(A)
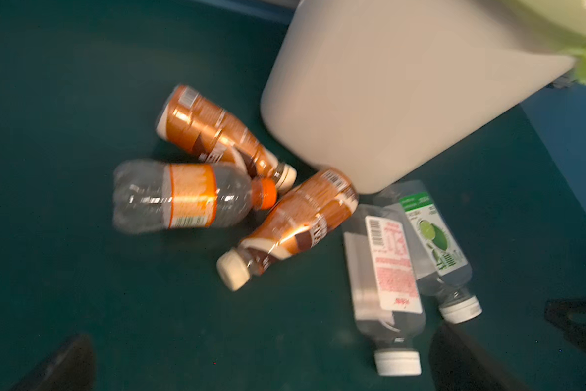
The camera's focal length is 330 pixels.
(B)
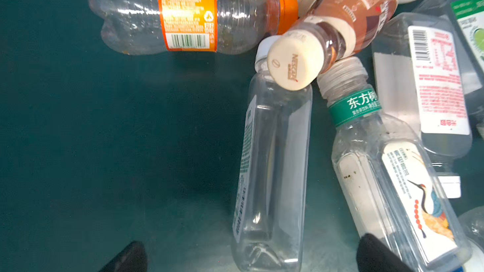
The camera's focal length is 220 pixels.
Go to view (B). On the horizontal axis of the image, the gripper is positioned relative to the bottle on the right.
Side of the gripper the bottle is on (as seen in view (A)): left
